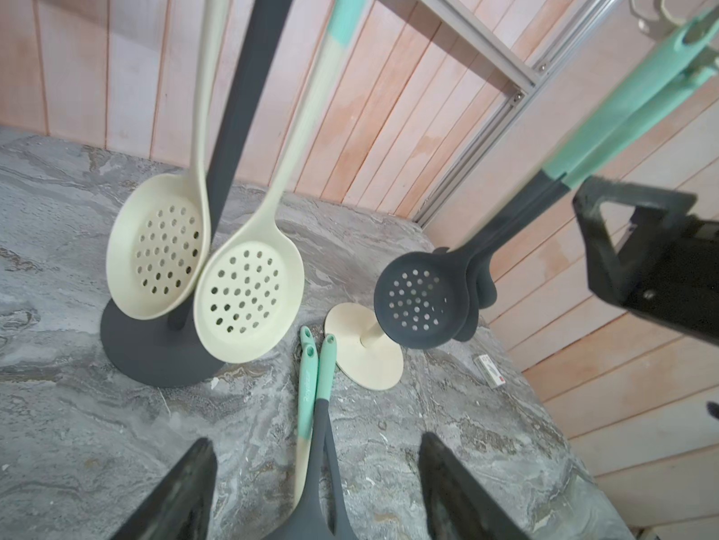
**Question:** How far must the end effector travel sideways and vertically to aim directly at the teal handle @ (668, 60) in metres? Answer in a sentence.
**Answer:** Shift 0.229 metres right and 0.117 metres up.

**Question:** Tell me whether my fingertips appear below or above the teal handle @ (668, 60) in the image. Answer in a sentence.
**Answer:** The fingertips appear below the teal handle @ (668, 60) in the image.

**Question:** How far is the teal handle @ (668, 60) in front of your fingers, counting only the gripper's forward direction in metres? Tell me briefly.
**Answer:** 0.173 metres from the fingertips.

